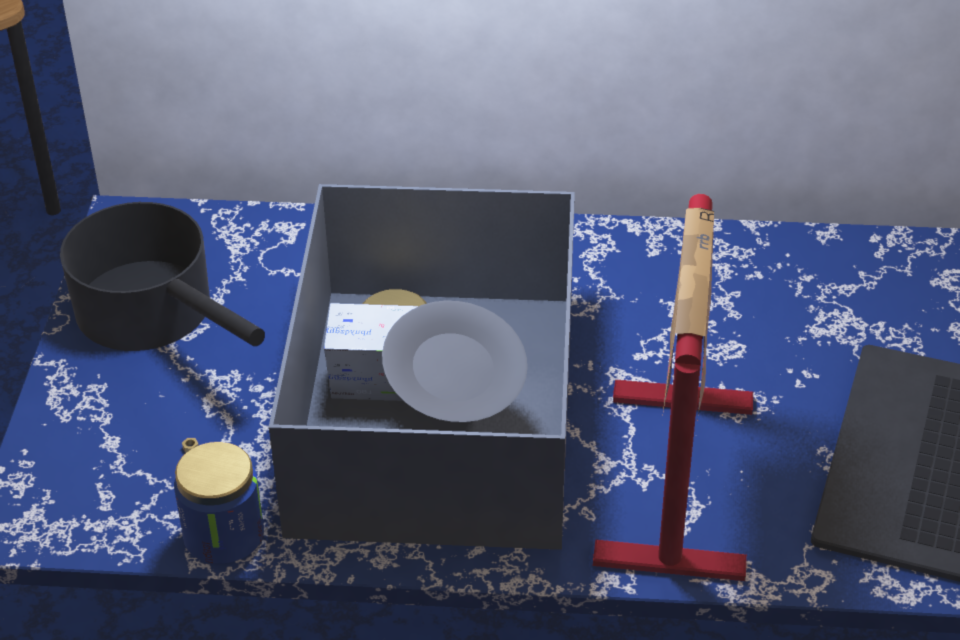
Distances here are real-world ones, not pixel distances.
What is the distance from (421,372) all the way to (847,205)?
27.80 inches

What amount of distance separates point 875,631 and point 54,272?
1627 mm

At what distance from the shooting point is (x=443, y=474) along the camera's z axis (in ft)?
6.135

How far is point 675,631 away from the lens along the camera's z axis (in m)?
2.746

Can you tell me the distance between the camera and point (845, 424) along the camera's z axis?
2.055 m

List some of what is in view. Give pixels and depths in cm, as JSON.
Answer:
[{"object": "pot", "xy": [137, 263], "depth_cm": 228.8}]

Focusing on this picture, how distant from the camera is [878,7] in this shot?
85.97 inches

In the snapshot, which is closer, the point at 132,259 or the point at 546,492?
the point at 546,492

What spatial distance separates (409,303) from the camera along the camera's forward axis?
217.6 centimetres

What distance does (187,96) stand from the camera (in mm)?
2348

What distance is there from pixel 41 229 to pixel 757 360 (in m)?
1.778

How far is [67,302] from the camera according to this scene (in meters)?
2.241

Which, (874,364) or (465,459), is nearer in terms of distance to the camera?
(465,459)

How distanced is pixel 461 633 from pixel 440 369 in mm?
860

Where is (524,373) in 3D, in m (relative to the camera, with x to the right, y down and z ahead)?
(0.049, 0.059, 1.992)

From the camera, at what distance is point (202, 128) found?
2380mm

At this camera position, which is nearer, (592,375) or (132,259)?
(592,375)

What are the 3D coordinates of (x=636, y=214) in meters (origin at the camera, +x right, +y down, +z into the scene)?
(0.209, -0.141, 2.423)
